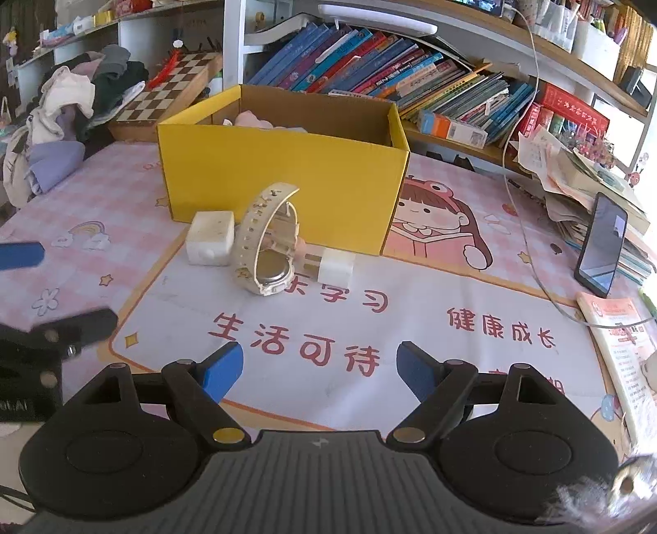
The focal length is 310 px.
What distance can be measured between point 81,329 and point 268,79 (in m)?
0.677

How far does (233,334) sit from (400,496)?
0.206 m

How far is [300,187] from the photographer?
0.878 ft

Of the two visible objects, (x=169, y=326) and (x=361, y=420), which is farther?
(x=169, y=326)

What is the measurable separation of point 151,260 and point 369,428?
0.250 m

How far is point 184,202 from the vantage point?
11.83 inches

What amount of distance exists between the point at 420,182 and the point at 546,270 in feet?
0.775

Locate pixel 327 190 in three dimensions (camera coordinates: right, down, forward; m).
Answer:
(0.007, -0.074, 0.265)

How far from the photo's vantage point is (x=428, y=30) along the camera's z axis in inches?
15.15

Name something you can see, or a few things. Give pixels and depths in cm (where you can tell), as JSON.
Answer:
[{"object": "white plug adapter", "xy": [336, 267], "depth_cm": 25.9}, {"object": "phone", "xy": [602, 247]}, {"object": "printed mat", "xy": [370, 321], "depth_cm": 25.2}, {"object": "cream wristwatch", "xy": [265, 247]}, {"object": "yellow cardboard box", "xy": [283, 177]}, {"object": "white block", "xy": [210, 243], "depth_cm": 26.2}]

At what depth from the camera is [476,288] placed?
29.4cm

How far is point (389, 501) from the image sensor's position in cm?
3.9

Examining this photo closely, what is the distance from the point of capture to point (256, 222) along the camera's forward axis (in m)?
0.215

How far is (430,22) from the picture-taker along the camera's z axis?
48.2cm

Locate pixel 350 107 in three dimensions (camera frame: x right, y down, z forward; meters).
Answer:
(0.045, -0.236, 0.390)

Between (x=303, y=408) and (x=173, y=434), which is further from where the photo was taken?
(x=303, y=408)

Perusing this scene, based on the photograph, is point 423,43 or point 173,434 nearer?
point 173,434

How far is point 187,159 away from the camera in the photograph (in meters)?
0.262
